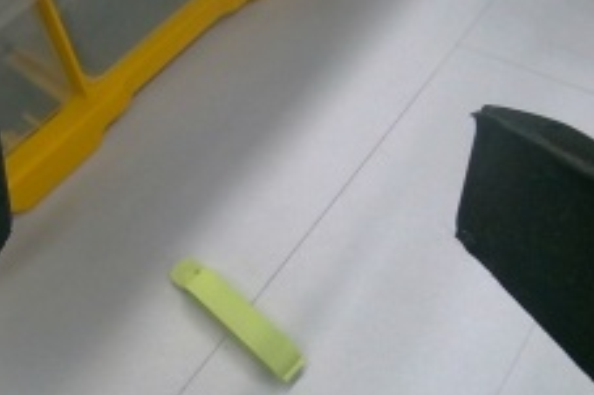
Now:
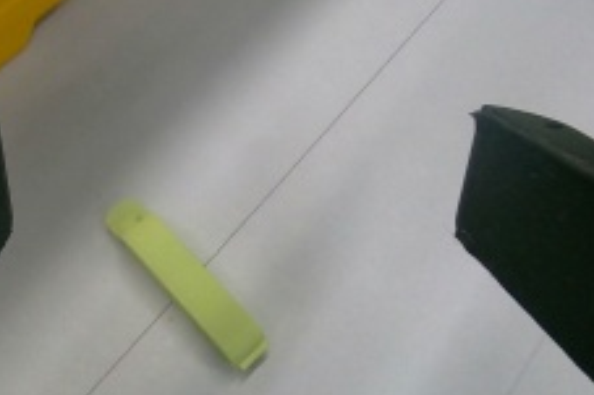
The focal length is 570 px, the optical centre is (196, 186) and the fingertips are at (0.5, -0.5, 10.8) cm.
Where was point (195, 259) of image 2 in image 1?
[243, 299]
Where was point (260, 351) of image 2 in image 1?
[298, 366]
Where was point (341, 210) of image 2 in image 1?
[355, 255]
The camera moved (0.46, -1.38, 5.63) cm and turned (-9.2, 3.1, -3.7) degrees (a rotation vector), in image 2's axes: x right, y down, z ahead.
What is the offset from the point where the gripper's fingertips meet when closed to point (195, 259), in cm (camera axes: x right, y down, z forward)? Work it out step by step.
Same point in image 1: (243, 299)
Lens distortion: small
Without the rotation = (243, 299) rotated by (9.2, -3.1, 3.7) degrees = (207, 208)
Shift in y = 208 - 259 = -51 px
Pixels from centre = 208 - 186 = 22 px
Depth = (focal length * move down - pixels from centre * move ahead) / shift = (570 * (-1.38) - 22 * 5.63) / (-51) = (-786.6 - 123.86) / (-51) = -910.46 / (-51) = 17.9 cm
Right of the camera = (x - centre x) * depth / focal length = (195 - 196) * 17.9 / 570 = 0.0 cm
Down from the camera = (y - centre y) * depth / focal length = (259 - 186) * 17.9 / 570 = 2.3 cm
Offset = (right, down, depth) - fingertips = (0.0, 2.3, 17.9) - (0.5, -0.5, 10.8) = (-0.5, 2.8, 7.1) cm
Would the fingertips close on that exact spot? no
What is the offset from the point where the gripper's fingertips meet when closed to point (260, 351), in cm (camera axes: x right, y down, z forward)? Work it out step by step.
Same point in image 1: (298, 366)
Lens distortion: small
Without the rotation = (298, 366) rotated by (9.2, -3.1, 3.7) degrees = (255, 273)
Shift in y = 273 - 351 = -78 px
Pixels from centre = 273 - 186 = 87 px
Depth = (focal length * move down - pixels from centre * move ahead) / shift = (570 * (-1.38) - 87 * 5.63) / (-78) = (-786.6 - 489.81) / (-78) = -1276.41 / (-78) = 16.4 cm
Right of the camera = (x - centre x) * depth / focal length = (260 - 196) * 16.4 / 570 = 1.8 cm
Down from the camera = (y - centre y) * depth / focal length = (351 - 186) * 16.4 / 570 = 4.7 cm
Offset = (right, down, depth) - fingertips = (1.8, 4.7, 16.4) - (0.5, -0.5, 10.8) = (1.3, 5.2, 5.6) cm
Would the fingertips close on that exact spot? no
